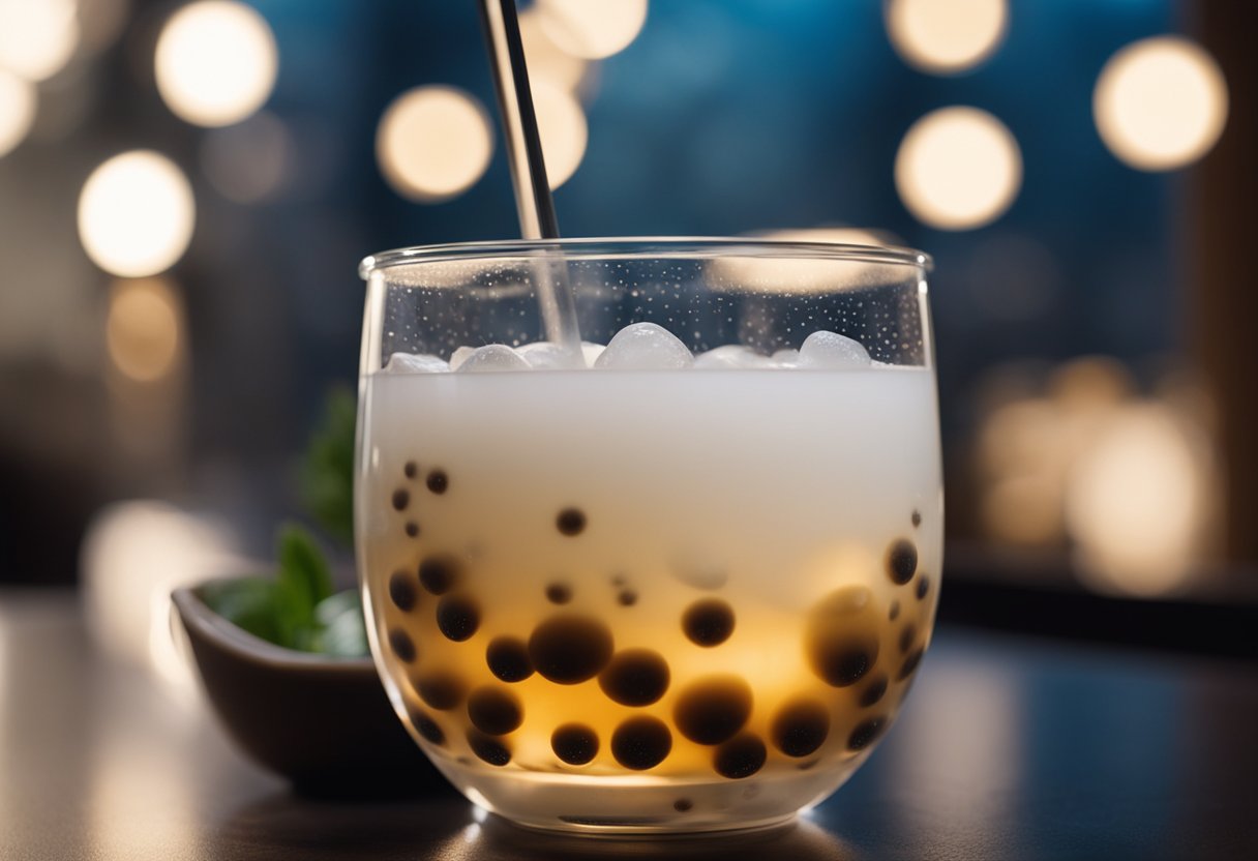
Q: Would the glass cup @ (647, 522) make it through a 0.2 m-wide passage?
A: Yes
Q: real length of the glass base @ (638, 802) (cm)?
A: 5.8 cm
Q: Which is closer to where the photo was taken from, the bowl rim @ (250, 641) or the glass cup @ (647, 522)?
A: The glass cup
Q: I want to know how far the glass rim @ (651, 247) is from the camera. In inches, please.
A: 14.5 in
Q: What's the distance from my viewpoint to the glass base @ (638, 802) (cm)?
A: 36.9 cm
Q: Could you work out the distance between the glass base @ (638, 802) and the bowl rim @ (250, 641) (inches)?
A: 3.5 in
